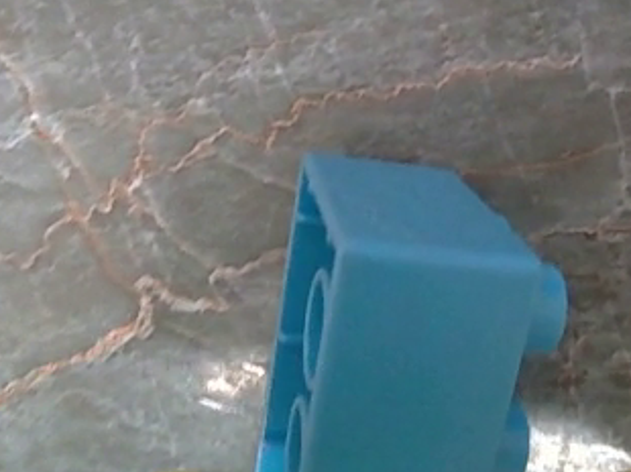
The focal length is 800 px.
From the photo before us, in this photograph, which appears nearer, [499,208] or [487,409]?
[487,409]

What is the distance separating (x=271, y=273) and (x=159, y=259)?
0.017 meters

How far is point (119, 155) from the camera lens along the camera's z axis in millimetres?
115

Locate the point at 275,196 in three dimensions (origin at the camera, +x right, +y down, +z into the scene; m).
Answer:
(-0.005, -0.005, 0.109)

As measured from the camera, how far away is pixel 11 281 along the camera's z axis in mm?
128

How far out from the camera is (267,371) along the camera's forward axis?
0.117m

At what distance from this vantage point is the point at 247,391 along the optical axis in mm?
119

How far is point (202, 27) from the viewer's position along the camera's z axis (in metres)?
0.106

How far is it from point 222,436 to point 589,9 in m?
0.080

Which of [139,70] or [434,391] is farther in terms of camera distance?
[139,70]

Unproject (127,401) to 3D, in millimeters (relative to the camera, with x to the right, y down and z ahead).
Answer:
(-28, 25, 127)

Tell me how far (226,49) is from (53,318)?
5.1 centimetres

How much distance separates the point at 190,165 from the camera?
112 mm

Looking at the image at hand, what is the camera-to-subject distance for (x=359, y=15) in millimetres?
98

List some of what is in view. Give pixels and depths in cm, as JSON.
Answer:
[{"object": "on-edge light blue lego", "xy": [397, 420], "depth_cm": 7.3}]

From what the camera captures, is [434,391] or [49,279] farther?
[49,279]

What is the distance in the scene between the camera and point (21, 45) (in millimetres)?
116

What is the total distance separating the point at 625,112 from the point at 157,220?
0.065 metres
